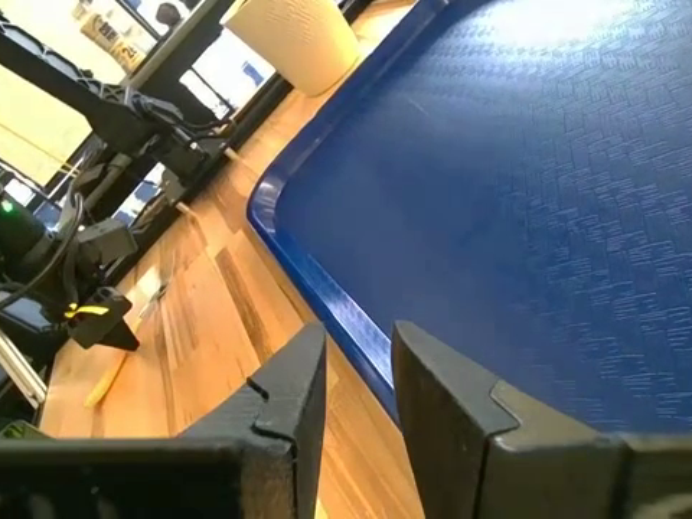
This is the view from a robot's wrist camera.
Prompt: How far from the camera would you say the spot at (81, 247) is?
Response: 44.8cm from the camera.

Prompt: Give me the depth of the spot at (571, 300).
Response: 21.5cm, roughly.

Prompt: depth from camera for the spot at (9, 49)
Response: About 50.8cm.

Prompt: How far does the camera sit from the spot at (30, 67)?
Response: Depth: 52.7cm.

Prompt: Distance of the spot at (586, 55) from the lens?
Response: It's 30.7cm away.

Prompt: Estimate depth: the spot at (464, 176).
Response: Estimated at 31.4cm.

